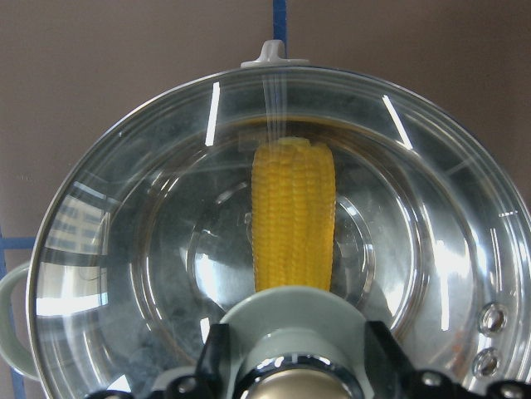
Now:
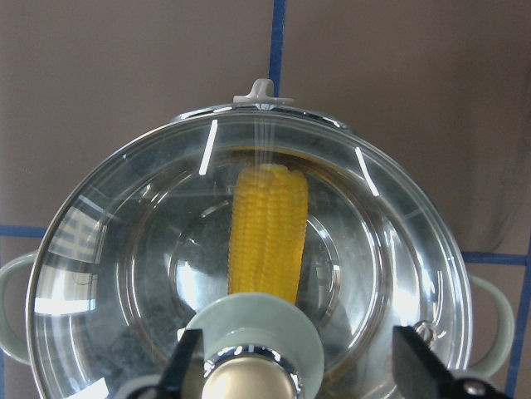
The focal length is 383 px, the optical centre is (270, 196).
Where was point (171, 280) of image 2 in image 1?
[190, 277]
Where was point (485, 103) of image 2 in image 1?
[514, 57]
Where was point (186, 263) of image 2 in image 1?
[204, 255]
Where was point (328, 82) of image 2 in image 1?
[339, 50]
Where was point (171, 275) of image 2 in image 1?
[189, 271]
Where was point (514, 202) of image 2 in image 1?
out of view
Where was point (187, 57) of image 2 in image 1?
[184, 37]
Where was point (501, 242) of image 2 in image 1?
out of view
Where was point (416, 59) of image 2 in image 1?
[435, 15]
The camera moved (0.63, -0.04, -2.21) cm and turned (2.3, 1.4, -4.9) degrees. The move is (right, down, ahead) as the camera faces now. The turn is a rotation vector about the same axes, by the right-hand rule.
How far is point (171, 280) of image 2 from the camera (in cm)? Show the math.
Match in image 1: (190, 277)
Lens distortion: small
Without the rotation = (190, 277) rotated by (-2.3, -1.4, 4.9) degrees = (172, 286)
Disparity in y = 286 − 280 = 6 px, too small to triangulate
Depth by eye ≈ 29.3 cm
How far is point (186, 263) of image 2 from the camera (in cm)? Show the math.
Match in image 1: (204, 255)
Lens distortion: small
Without the rotation = (204, 255) rotated by (-2.3, -1.4, 4.9) degrees = (188, 265)
Disparity in x = 188 − 186 = 2 px, too small to triangulate
Depth by eye ≈ 30.1 cm
